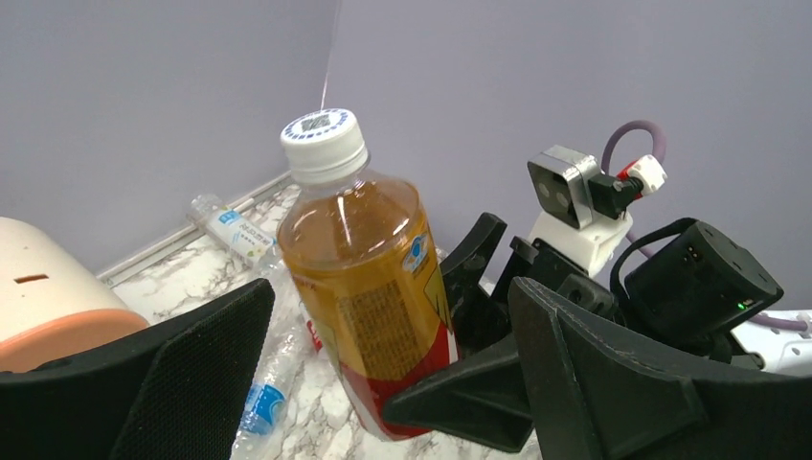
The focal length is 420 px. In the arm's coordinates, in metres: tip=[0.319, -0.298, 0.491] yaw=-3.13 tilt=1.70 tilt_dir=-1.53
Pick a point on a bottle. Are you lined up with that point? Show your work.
Bottle: at (369, 288)
Going straight down, the gripper lands at: (357, 373)
Offset right in the image ~ -0.005 m (as if seen from straight overhead; perspective puts the point's pixel right of the landing spot)
Offset up in the image ~ 0.011 m
Image right, in the arm's axes = (cos(yaw), sin(yaw)) = (cos(-3.13), sin(-3.13)) = (-1.000, -0.012)
Image up, in the arm's axes = (-sin(yaw), cos(yaw)) = (0.012, -1.000)
Move = offset right * image right + offset up * image up = -0.005 * (-1.000, -0.012) + 0.011 * (0.012, -1.000) = (0.005, -0.011) m
Target = tip + move = (0.319, -0.298) + (0.005, -0.011) = (0.324, -0.309) m
Distance to move = sqrt(0.005**2 + (-0.011)**2) = 0.012 m
Lined up (within 0.02 m)? 0.012 < 0.02, so yes
